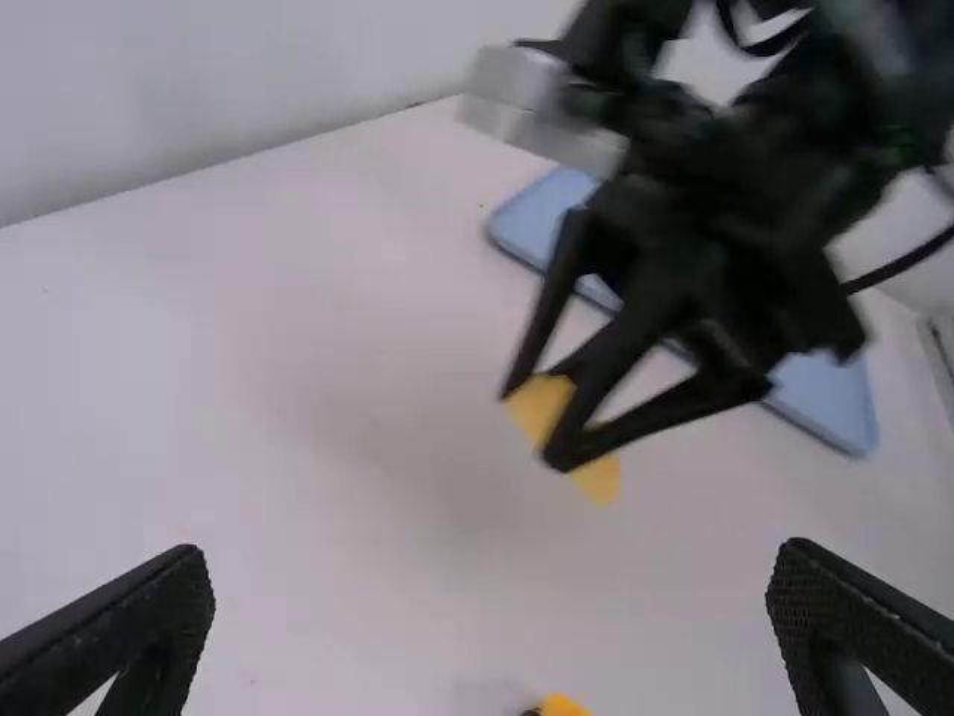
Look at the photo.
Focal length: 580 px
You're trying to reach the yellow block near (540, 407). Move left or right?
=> right
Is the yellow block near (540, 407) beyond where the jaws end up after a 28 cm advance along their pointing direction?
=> no
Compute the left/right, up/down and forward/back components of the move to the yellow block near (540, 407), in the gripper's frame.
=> 1.9 cm to the right; 4.1 cm down; 12.3 cm forward
